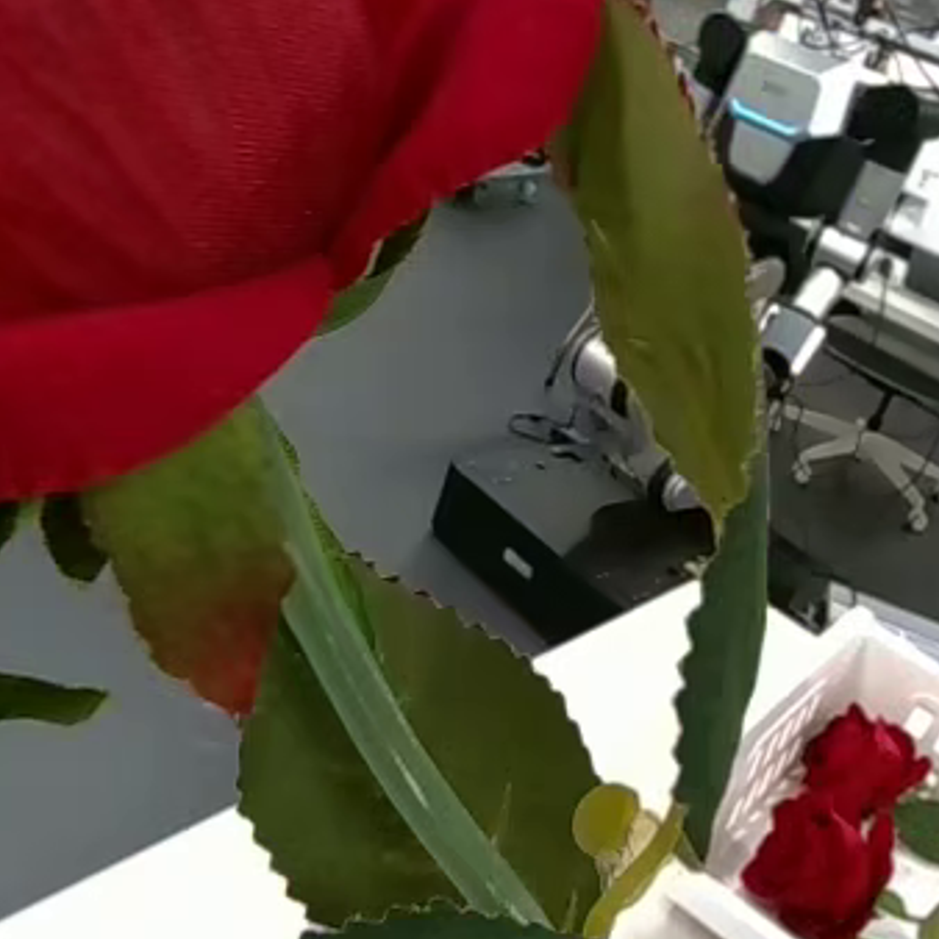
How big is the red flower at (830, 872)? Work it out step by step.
True size ~ 6.9 cm
Edge pixels: (764, 839), (876, 895)
Size in the image = sqrt((876 - 764)**2 + (895 - 839)**2) = 125 px
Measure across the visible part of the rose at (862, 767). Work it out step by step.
True size ~ 6.3 cm
Edge pixels: (828, 725), (893, 804)
Size in the image = sqrt((893 - 828)**2 + (804 - 725)**2) = 102 px
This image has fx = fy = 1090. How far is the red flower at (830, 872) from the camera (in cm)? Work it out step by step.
Distance from the camera = focal length * true size / size in the image = 1090 * 6.9 / 125 = 60.2 cm
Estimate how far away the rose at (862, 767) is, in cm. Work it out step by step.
Distance from the camera = focal length * true size / size in the image = 1090 * 6.3 / 102 = 67.3 cm
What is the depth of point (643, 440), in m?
2.268
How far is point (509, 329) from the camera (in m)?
3.972
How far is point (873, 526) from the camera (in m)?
3.531
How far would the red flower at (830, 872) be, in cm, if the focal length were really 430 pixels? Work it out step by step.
Distance from the camera = focal length * true size / size in the image = 430 * 6.9 / 125 = 23.7 cm
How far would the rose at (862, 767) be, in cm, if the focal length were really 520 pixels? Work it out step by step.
Distance from the camera = focal length * true size / size in the image = 520 * 6.3 / 102 = 32.1 cm
